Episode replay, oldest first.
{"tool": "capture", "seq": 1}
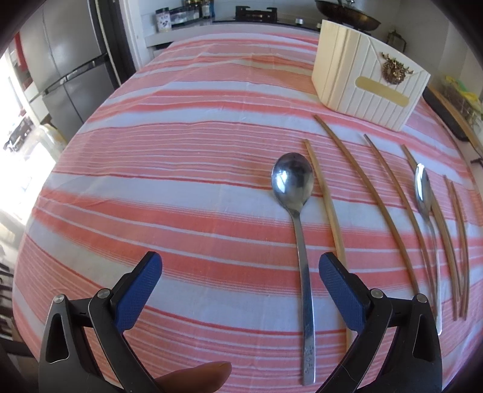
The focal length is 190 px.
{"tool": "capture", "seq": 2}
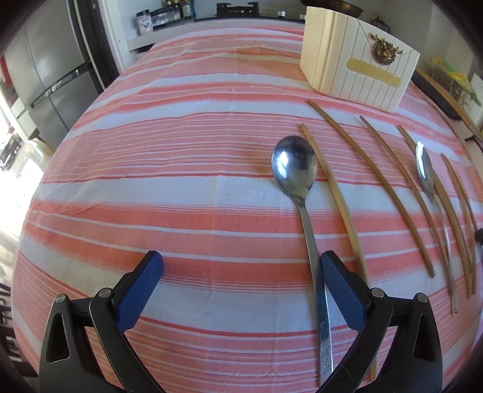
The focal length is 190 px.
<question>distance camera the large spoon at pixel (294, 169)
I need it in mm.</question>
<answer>The camera is separated from the large spoon at pixel (294, 169) by 121 millimetres.</answer>
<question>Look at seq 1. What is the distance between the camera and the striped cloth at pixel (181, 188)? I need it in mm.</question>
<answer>From where the picture was taken, the striped cloth at pixel (181, 188) is about 153 millimetres away.</answer>
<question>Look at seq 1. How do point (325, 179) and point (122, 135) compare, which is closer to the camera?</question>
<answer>Between point (122, 135) and point (325, 179), the nearer to the camera turns out to be point (325, 179).</answer>
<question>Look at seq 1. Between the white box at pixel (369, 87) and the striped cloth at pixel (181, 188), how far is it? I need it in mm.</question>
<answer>The direct distance between the striped cloth at pixel (181, 188) and the white box at pixel (369, 87) works out to 256 millimetres.</answer>
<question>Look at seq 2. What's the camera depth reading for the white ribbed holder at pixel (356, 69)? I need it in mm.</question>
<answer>The z-distance from the camera to the white ribbed holder at pixel (356, 69) is 158 millimetres.</answer>
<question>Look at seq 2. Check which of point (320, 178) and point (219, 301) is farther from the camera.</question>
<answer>Of point (320, 178) and point (219, 301), the one with the larger depth is point (320, 178).</answer>
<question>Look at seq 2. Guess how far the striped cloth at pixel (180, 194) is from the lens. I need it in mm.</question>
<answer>In camera coordinates, the striped cloth at pixel (180, 194) has a depth of 133 millimetres.</answer>
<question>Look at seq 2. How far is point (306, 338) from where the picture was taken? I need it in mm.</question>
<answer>The depth at point (306, 338) is 83 millimetres.</answer>
